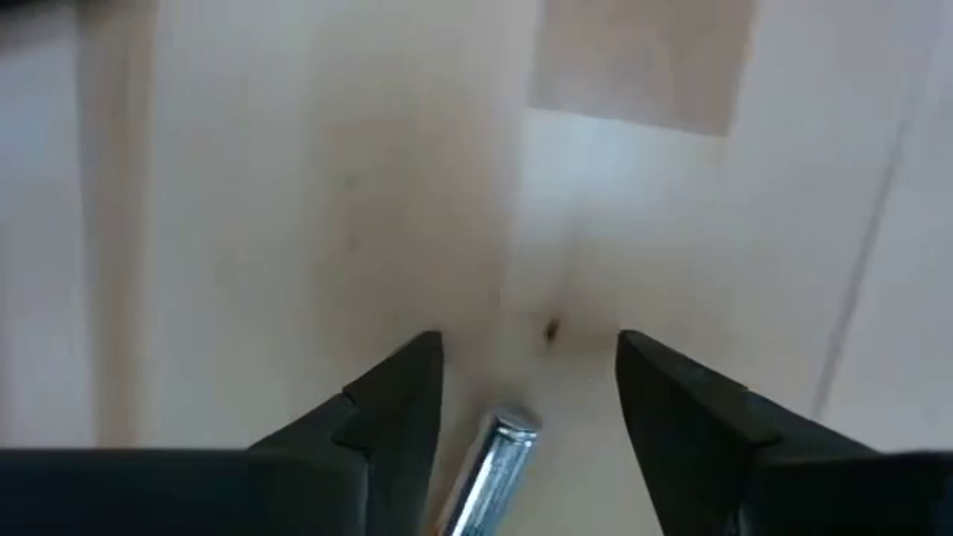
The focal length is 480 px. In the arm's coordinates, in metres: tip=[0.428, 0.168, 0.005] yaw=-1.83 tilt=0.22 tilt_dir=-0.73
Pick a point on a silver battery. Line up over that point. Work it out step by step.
Silver battery: pixel (498, 454)
Where the gripper would land: (529, 351)
Offset right in the image ≈ -0.008 m
Offset up in the image ≈ -0.025 m
Image right, in the arm's axes = (cos(yaw), sin(yaw)) = (cos(-1.83), sin(-1.83)) = (-0.256, -0.967)
Image up, in the arm's axes = (-sin(yaw), cos(yaw)) = (0.967, -0.256)
Move = offset right × image right + offset up × image up = -0.008 × (-0.256, -0.967) + (-0.025) × (0.967, -0.256) = (-0.022, 0.014) m
New position = tip + move = (0.428, 0.168) + (-0.022, 0.014) = (0.406, 0.182) m
Distance to move = √((-0.022)² + 0.014²) = 0.026 m
Already lined up (within 0.02 m)? 0.026 ≥ 0.02, so no
